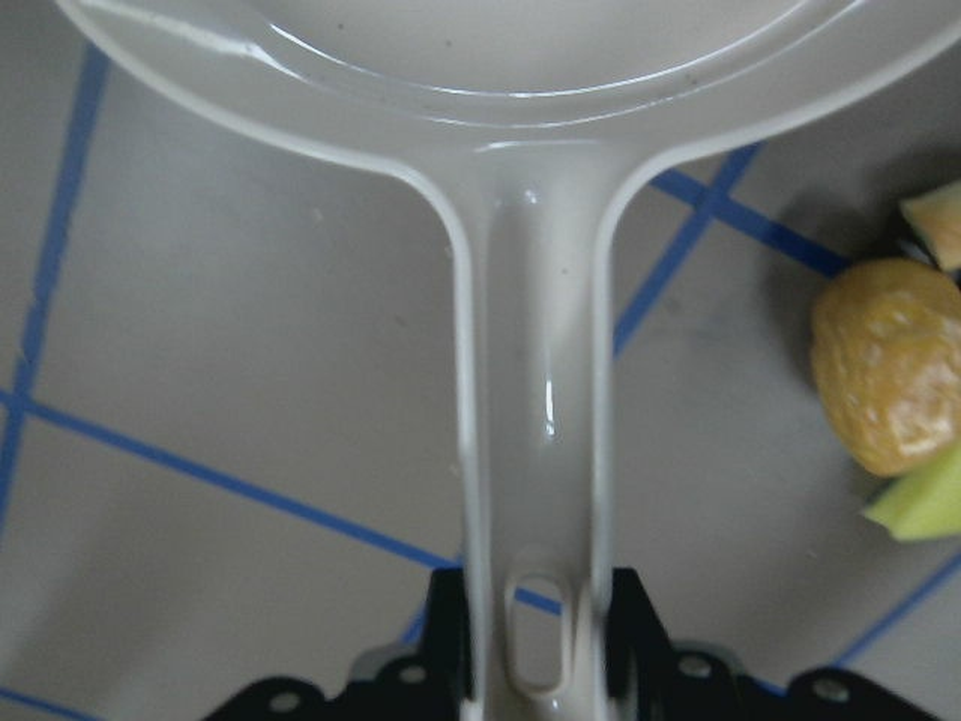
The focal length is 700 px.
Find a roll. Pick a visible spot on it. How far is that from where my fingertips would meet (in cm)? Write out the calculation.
Where the fingertips would meet: at (535, 613), depth: about 16.0 cm
Roll: at (889, 361), depth: about 26.3 cm
Forward = object depth - fingertip depth = 26.3 - 16.0 = 10.3 cm
Right of the fingertips: about 14.2 cm
Down from the fingertips: about -5.8 cm
Distance = sqrt(forward^2 + right^2 + down^2) = sqrt(10.3^2 + 14.2^2 + (-5.8)^2) = 18.5 cm
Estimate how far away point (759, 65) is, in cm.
15.7
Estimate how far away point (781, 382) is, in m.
0.324
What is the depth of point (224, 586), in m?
0.395
